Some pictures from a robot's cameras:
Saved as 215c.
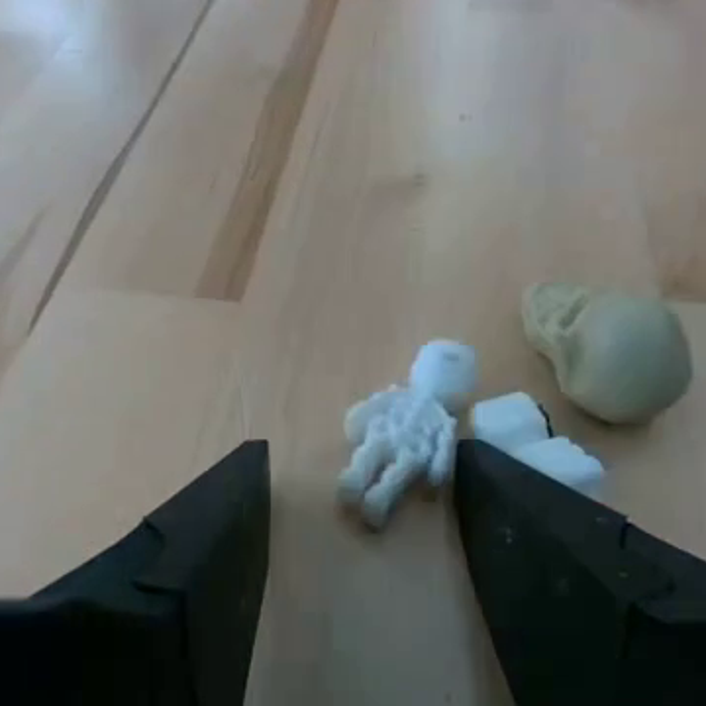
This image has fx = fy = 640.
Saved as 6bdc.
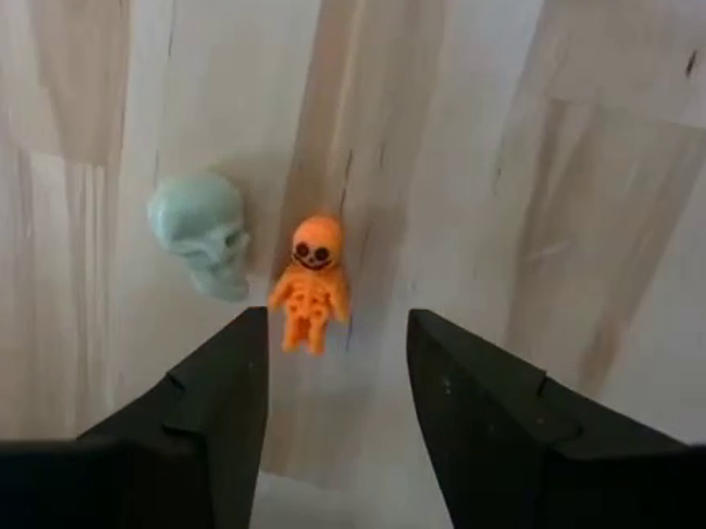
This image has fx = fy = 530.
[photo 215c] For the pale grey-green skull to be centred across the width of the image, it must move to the left.
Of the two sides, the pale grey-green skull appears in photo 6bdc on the left.
